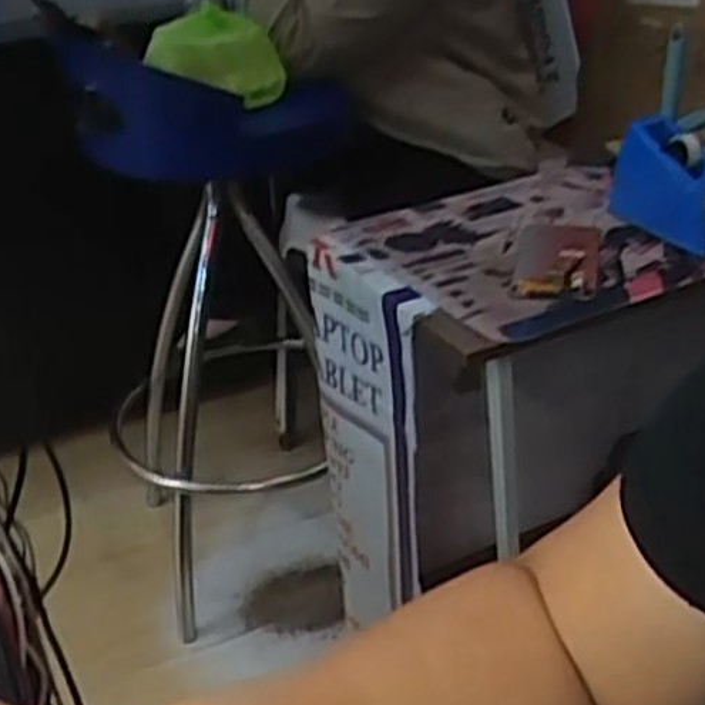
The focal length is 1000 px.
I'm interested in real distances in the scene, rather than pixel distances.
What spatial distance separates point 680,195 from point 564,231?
107 mm

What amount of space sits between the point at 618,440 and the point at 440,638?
0.965m

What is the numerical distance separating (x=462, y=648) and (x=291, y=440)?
1.549m

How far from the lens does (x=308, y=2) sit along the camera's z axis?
124.0cm

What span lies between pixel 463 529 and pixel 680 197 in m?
0.504

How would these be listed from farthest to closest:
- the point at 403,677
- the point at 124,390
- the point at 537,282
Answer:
1. the point at 124,390
2. the point at 537,282
3. the point at 403,677

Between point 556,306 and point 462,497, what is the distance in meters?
0.449

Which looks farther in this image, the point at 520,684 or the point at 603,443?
the point at 603,443

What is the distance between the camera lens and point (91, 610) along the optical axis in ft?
4.753

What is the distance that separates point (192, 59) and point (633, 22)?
67.2 cm

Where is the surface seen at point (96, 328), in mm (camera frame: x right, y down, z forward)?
(-378, -36, 1473)

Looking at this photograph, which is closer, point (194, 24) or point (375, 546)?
point (375, 546)

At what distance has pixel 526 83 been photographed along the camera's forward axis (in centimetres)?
152.3

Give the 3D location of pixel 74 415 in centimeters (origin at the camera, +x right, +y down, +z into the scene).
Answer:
(-47.3, 10.7, 170.0)

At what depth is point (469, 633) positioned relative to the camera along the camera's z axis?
34.9 centimetres

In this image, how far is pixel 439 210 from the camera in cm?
101.8

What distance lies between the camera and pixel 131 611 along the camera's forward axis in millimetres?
1441

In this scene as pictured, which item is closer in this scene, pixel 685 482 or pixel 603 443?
pixel 685 482

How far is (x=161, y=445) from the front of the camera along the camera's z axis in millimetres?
1736

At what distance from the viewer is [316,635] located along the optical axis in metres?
1.426

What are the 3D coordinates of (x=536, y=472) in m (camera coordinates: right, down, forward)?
(0.226, 0.147, 1.231)

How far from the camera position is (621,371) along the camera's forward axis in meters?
1.202

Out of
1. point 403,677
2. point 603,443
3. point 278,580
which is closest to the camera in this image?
point 403,677
